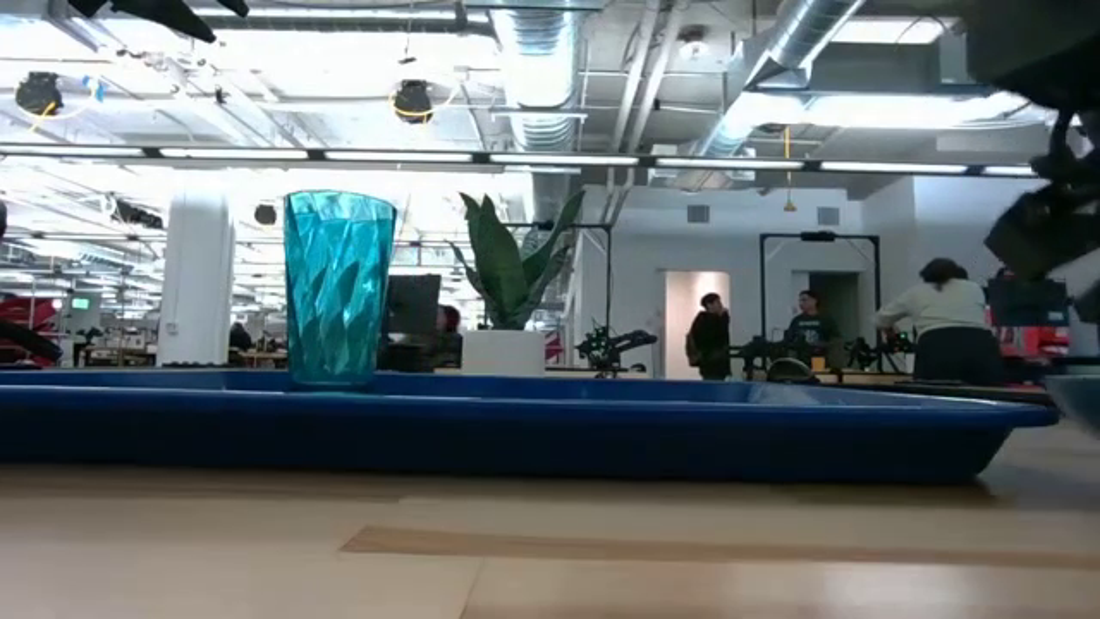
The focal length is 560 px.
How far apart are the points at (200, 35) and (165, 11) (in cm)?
3.1
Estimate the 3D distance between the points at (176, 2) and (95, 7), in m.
0.064
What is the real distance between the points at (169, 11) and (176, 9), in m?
0.008
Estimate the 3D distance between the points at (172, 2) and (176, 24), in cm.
2.2
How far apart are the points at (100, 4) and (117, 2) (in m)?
0.018
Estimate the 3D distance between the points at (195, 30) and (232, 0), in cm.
6.1
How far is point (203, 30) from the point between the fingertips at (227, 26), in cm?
2.8
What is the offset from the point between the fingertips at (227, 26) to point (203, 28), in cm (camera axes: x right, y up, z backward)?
-2.7, 0.2, -0.7
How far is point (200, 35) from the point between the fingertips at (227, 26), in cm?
2.9
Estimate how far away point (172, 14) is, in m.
0.527
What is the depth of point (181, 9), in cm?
53.4
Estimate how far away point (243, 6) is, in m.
0.522
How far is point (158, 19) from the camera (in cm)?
52.1
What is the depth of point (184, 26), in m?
0.533
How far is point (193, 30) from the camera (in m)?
0.538
